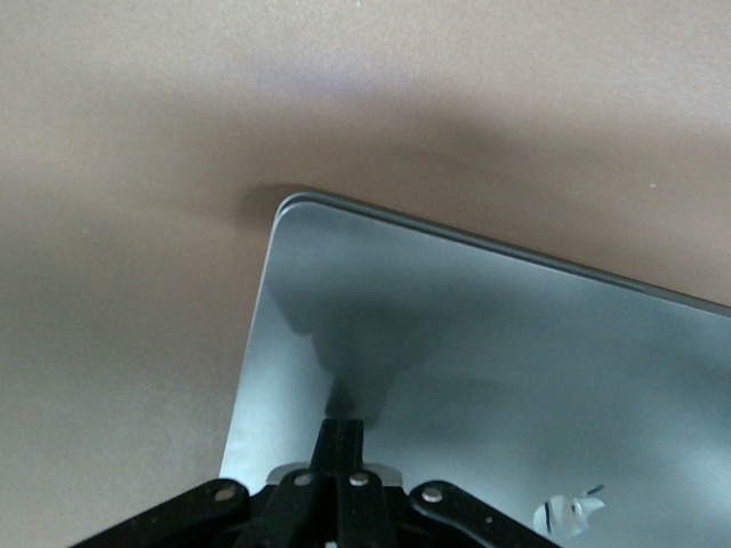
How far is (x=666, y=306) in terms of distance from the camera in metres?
0.155

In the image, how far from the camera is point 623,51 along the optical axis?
120mm

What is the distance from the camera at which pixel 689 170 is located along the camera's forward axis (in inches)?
5.40

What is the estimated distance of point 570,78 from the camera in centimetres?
12.3

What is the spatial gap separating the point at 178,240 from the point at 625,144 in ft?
0.455

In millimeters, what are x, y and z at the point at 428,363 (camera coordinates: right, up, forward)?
(21, -30, 157)

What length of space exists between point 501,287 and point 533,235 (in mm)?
20

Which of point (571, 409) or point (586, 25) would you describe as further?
point (571, 409)

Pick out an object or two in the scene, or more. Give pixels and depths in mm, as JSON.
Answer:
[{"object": "lid", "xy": [479, 365], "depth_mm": 160}]

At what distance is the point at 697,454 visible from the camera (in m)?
0.192

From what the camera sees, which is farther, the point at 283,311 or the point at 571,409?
the point at 571,409

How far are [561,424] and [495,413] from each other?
0.030 m

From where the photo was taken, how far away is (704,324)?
16.0 centimetres

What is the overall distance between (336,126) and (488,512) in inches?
4.19

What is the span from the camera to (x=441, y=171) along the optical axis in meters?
0.132

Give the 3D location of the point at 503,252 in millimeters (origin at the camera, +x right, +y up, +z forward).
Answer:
(43, 8, 142)

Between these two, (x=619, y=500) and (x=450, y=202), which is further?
(x=619, y=500)

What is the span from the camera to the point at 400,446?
0.175 metres
